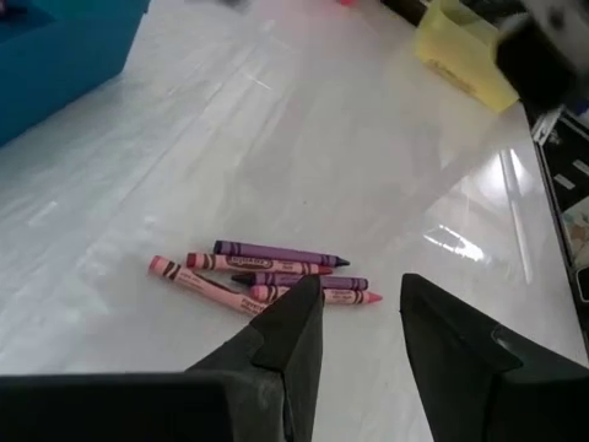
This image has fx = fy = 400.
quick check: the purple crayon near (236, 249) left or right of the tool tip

Looks like left.

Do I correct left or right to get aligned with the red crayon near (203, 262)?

Should be left.

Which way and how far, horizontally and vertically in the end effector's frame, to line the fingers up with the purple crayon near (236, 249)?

Go 62 millimetres left and 36 millimetres down.

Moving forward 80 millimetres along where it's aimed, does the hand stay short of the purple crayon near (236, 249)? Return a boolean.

True

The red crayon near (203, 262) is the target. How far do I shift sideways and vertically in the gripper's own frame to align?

It's 77 millimetres left and 37 millimetres down.

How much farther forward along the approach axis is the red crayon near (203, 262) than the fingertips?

Approximately 100 millimetres.

